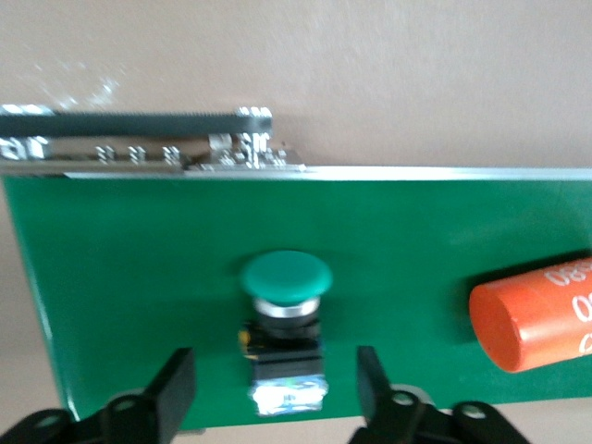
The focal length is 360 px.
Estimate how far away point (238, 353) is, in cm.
19.4
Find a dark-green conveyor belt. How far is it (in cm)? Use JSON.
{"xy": [138, 260], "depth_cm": 17.0}
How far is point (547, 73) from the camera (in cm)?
23.4
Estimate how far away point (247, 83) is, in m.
0.214
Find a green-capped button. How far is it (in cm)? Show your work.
Location: (286, 277)
Opposite edges: (241, 278), (332, 278)
Apparent size = 332 - 241 = 91 px
True size ≈ 4.4 cm
Distance = focal length × true size / apparent size = 360 × 4.4 / 91 = 17.4 cm
